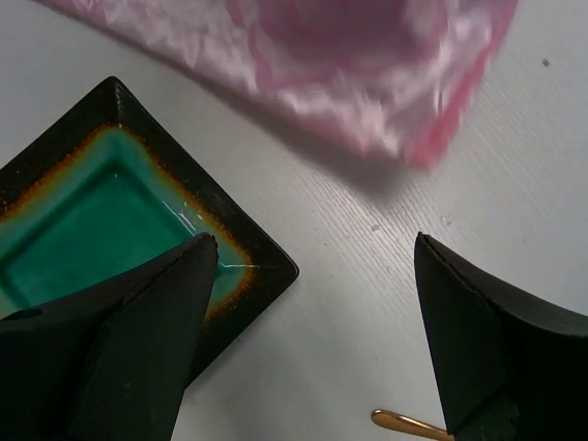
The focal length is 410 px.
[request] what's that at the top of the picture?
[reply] it's a pink, see-through plastic bag or sheet.
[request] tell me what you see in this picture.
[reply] two dark gripper fingers are over a pale surface with a square green dish with a dark rim, some pink plastic, and the end of a thin brown utensil.
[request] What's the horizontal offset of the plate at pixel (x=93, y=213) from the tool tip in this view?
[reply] Left: 17.1 centimeters.
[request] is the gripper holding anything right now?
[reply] no, its fingers are open with nothing between them.
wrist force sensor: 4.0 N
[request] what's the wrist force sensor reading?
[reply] it's reading 4.0 N.
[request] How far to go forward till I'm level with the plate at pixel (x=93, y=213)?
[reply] ~9.7 centimeters.
